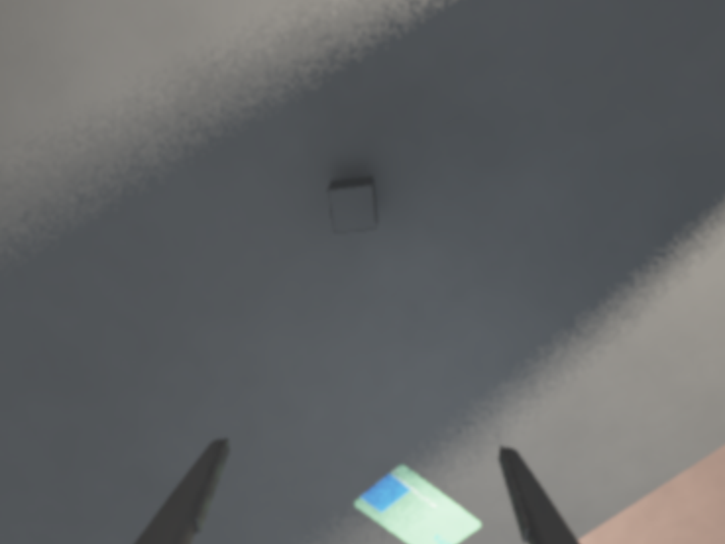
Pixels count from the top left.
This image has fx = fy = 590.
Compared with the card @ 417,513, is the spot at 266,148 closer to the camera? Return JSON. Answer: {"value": true}
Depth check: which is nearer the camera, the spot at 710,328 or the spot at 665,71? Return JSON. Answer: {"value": "spot at 665,71"}
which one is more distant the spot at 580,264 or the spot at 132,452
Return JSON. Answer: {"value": "spot at 132,452"}
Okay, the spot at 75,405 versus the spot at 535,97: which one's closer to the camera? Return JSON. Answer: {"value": "spot at 535,97"}
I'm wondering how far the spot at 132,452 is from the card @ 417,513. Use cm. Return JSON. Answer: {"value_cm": 21.7}
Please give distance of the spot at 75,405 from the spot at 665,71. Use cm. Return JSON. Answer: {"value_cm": 42.0}
